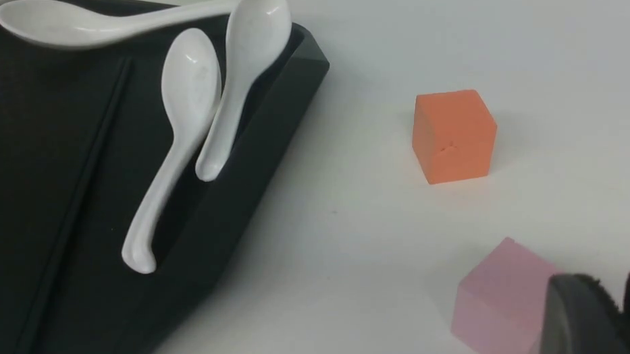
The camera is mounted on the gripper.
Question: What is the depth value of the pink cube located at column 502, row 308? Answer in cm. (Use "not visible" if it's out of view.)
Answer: 21.8 centimetres

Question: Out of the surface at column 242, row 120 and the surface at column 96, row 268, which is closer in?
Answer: the surface at column 96, row 268

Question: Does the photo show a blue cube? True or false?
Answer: false

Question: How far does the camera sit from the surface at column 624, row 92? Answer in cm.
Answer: 35.9 centimetres

